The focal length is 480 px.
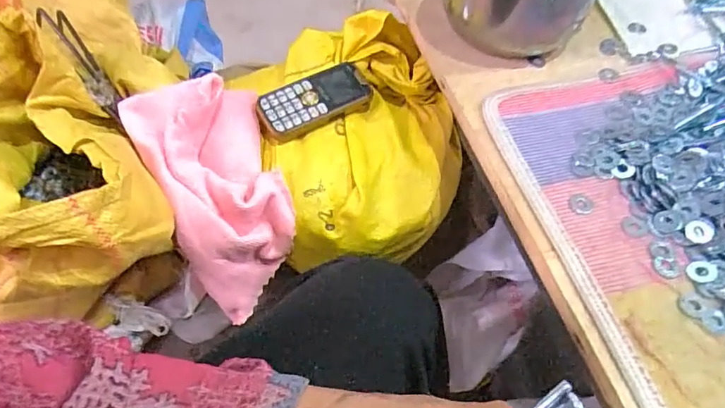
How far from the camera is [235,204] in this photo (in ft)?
1.57

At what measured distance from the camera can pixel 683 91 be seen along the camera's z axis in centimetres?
47.5

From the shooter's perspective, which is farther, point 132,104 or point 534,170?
point 132,104

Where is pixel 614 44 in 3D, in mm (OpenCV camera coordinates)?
(285, -180, 543)

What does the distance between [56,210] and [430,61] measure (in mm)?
376

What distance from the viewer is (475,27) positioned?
52.3cm

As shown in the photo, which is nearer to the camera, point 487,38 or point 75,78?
point 75,78

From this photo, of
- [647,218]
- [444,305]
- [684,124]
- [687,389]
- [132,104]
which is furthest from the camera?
[444,305]

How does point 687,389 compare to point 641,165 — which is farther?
point 641,165

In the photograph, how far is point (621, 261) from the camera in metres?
0.36

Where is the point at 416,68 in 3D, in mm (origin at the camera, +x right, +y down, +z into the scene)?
(64, -160, 570)

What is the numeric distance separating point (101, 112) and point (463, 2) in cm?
43.3

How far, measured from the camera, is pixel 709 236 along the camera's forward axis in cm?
36.9

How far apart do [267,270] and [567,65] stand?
39.7 centimetres

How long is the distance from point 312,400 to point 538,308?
0.39 m

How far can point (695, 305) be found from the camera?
0.34m

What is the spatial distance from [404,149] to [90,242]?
0.33 meters

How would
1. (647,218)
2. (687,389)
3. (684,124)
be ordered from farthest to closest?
(684,124) → (647,218) → (687,389)

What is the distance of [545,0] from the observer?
46.7cm

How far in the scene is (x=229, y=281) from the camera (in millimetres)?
505

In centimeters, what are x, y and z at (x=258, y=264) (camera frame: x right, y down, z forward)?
(-11.3, 6.6, 52.1)

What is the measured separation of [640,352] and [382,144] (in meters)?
0.32

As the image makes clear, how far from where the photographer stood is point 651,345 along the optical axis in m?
0.32
